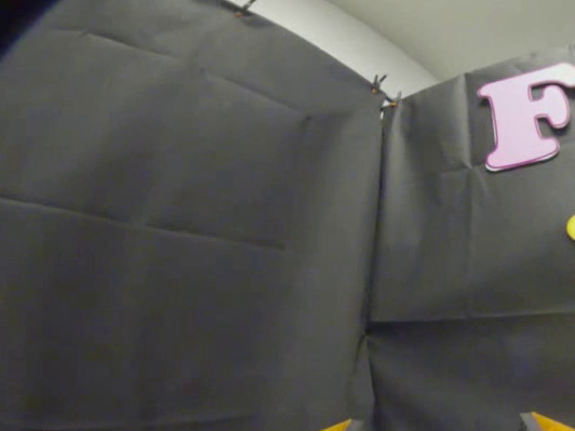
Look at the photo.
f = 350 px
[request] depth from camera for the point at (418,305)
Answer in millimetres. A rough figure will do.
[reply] 710
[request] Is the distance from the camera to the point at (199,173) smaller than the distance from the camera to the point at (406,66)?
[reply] Yep
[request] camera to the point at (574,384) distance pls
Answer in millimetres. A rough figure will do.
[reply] 361
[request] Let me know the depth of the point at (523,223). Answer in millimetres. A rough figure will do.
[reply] 570
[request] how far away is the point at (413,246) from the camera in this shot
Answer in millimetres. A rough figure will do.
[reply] 802
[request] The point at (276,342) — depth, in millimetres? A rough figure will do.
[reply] 694
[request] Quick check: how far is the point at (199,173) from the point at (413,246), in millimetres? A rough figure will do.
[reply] 542
